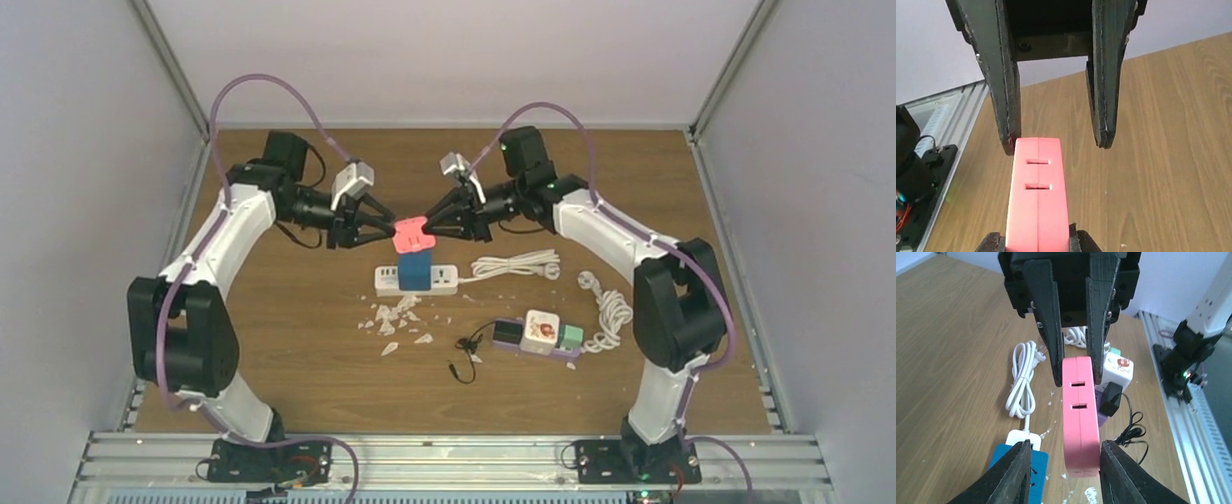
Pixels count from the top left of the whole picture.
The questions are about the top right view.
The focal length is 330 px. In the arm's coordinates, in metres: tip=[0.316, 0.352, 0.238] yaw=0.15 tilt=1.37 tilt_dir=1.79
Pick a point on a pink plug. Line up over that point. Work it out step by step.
Pink plug: at (1036, 212)
Going straight down, the gripper lands at: (1037, 250)
Offset right in the picture: about 0.004 m
Offset up in the picture: about 0.004 m
Picture right, in the arm's axes = (cos(yaw), sin(yaw)) = (cos(0.15), sin(0.15)) = (0.989, 0.149)
Picture up, in the arm's axes = (-sin(yaw), cos(yaw)) = (-0.149, 0.989)
Move = offset right * picture right + offset up * picture up = 0.004 * (0.989, 0.149) + 0.004 * (-0.149, 0.989) = (0.003, 0.005) m
Target = tip + move = (0.316, 0.352) + (0.003, 0.005) = (0.319, 0.357) m
Distance to move = sqrt(0.003^2 + 0.005^2) = 0.006 m
Lined up before moving (within 0.02 m)? 0.006 < 0.02, so yes
